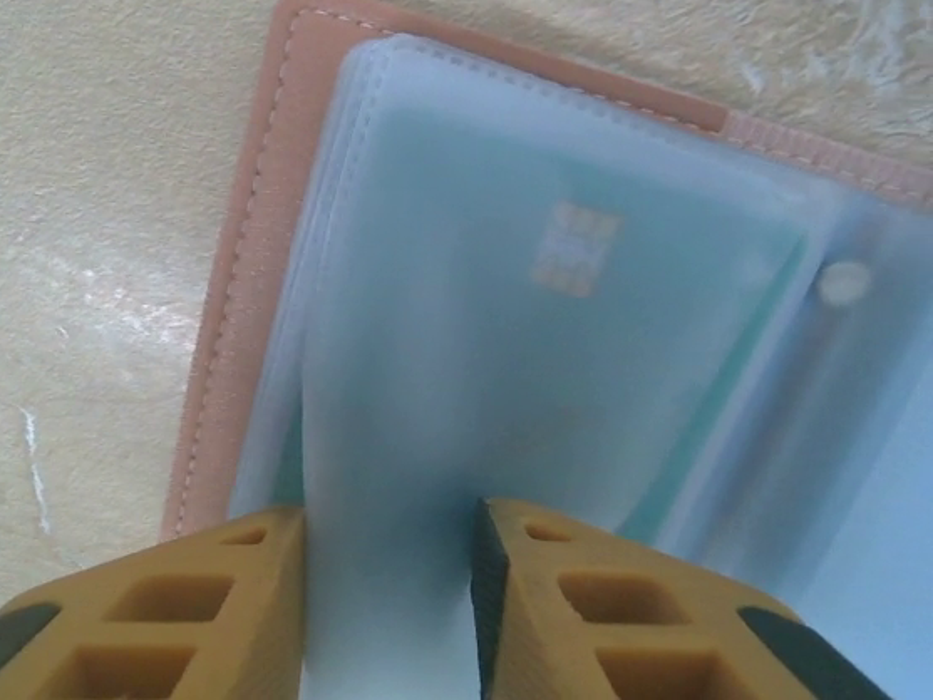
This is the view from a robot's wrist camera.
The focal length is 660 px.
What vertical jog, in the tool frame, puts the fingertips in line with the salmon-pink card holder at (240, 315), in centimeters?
It's 2.6 cm up.
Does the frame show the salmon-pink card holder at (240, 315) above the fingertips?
Yep.
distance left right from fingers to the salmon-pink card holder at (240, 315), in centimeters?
Approximately 2.3 cm to the left.
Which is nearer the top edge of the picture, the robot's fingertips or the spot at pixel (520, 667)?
The robot's fingertips are closer to the top edge than the spot at pixel (520, 667).
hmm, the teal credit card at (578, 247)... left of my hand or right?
Right, judging by the image.
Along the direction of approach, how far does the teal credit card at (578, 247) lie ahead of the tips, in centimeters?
Still 0.6 cm.
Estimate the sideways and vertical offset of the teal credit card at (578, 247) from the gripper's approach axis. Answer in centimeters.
Shift 2.2 cm to the right and 4.1 cm up.
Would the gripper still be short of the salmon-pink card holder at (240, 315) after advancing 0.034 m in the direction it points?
nope
